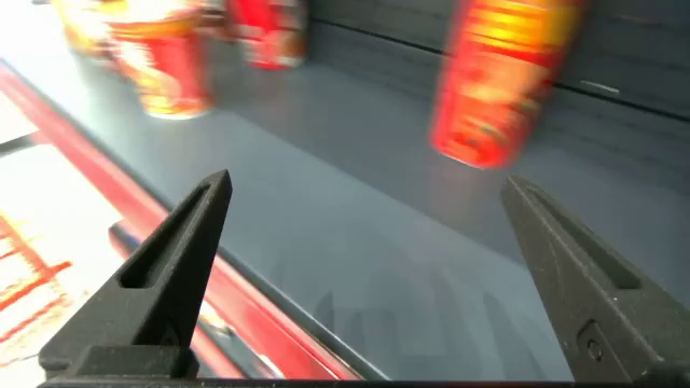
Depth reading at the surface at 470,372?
~19.6cm
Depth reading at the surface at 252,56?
~45.0cm
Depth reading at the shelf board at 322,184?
~29.9cm
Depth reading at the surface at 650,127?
~30.4cm
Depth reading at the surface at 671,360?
~6.4cm
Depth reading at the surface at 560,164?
~31.4cm
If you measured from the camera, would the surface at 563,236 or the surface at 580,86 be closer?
the surface at 563,236
